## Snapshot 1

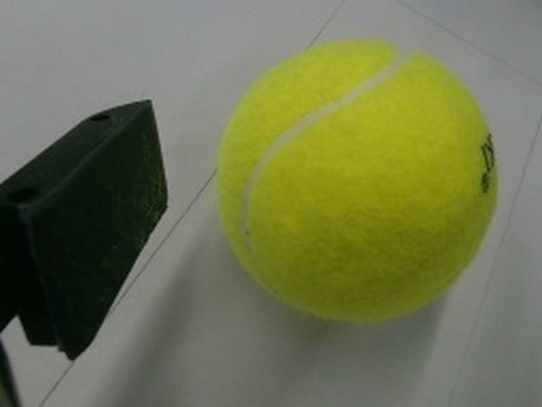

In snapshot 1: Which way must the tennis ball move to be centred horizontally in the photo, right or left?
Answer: Left.
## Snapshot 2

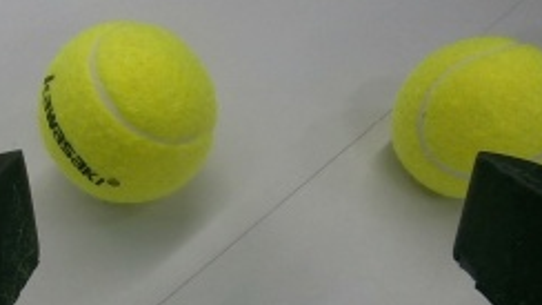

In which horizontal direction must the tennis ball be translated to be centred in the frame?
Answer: Right.
